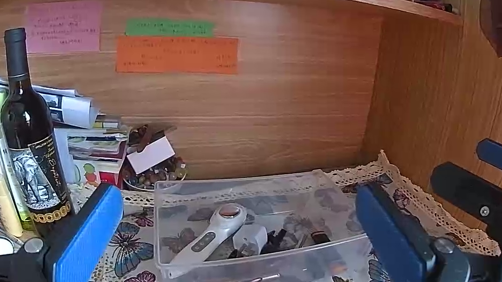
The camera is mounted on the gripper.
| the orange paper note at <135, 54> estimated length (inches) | 8.2 |
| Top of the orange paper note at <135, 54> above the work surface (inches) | 9.3 |
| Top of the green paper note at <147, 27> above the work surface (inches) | 10.7 |
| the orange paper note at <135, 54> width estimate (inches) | 2.3 |
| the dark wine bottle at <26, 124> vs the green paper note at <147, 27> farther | green paper note |
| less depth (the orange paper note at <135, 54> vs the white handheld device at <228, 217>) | white handheld device |
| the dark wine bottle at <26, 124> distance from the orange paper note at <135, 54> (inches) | 9.0 |
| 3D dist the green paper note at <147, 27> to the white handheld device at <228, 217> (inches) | 12.6 |
